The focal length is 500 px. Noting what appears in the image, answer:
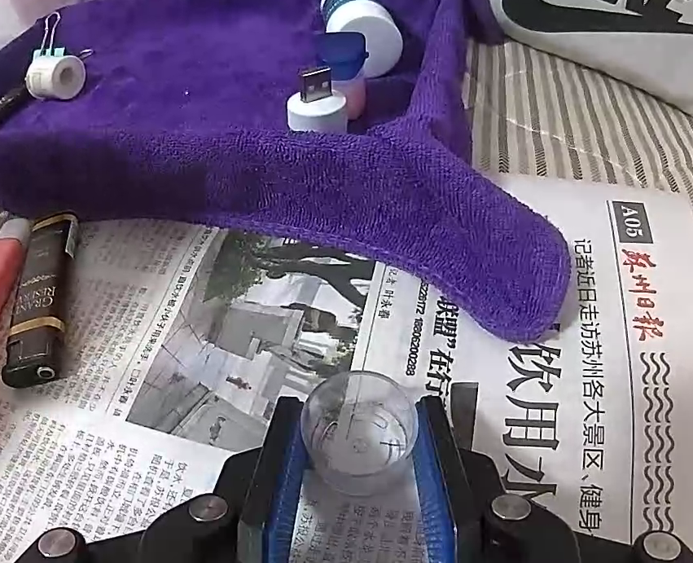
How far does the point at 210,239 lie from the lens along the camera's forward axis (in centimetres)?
17.7

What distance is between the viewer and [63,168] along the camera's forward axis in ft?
0.569

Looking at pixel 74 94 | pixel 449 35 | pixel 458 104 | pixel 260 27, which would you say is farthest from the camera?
pixel 260 27

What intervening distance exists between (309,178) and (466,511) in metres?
0.109

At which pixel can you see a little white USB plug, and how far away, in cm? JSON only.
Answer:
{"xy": [319, 103], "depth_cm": 18.1}

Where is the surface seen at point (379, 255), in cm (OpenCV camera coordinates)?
(1.0, -0.8, 16.1)

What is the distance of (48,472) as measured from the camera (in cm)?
12.0

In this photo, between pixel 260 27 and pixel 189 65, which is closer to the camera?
pixel 189 65

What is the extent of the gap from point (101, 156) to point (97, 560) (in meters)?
0.144

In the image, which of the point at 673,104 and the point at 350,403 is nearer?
the point at 350,403

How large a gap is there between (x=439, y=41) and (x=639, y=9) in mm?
114

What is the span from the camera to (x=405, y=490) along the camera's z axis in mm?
114

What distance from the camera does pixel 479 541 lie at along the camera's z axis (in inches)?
2.79

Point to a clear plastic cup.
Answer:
[360, 433]

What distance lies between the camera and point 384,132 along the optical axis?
146 mm

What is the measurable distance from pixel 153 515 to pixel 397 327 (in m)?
0.087

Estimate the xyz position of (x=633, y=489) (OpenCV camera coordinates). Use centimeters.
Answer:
(7.2, 5.3, 10.4)

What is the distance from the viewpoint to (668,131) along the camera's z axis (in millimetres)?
213

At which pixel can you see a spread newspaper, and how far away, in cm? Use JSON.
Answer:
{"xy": [521, 376], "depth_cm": 13.1}

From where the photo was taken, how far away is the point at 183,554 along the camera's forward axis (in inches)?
2.57
